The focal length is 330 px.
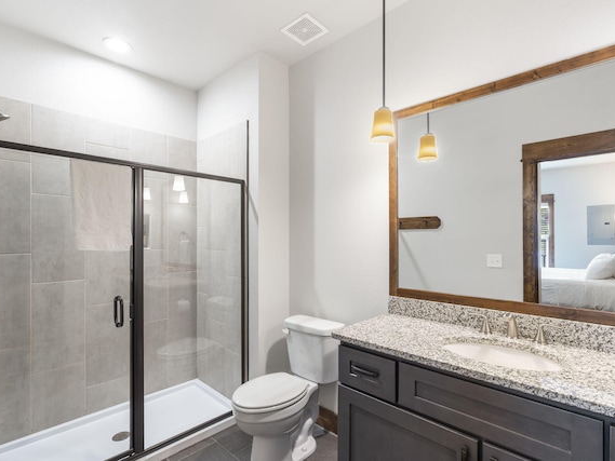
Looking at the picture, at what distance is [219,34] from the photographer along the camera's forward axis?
2.17 meters

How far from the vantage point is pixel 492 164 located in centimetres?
161

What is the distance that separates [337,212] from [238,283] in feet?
2.97

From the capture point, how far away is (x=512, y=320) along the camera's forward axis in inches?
58.4

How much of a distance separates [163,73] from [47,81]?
0.81 m

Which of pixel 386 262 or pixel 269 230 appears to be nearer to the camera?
pixel 386 262

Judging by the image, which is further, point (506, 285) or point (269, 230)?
point (269, 230)

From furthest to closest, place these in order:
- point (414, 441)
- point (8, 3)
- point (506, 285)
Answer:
point (8, 3) → point (506, 285) → point (414, 441)

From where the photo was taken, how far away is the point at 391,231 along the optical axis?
1.95 metres

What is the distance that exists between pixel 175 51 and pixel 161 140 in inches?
28.5

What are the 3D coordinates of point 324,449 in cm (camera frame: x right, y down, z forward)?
(10, 135, 205)

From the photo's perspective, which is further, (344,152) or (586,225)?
(344,152)

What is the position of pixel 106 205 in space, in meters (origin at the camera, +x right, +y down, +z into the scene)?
(-1.15, -0.14, 1.88)

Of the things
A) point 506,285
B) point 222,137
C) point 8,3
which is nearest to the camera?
point 506,285

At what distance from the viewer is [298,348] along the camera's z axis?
2116 millimetres

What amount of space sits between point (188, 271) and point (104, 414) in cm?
105

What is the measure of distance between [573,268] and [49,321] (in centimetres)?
283

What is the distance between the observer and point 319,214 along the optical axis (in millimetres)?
2345

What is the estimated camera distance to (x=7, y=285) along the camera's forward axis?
1.90 meters

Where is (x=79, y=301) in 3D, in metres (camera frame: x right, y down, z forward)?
(-1.51, 0.47, 2.16)

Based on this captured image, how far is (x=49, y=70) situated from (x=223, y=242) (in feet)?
5.34

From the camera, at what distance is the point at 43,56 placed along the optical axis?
2.17 meters

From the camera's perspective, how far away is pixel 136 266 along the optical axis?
1961mm
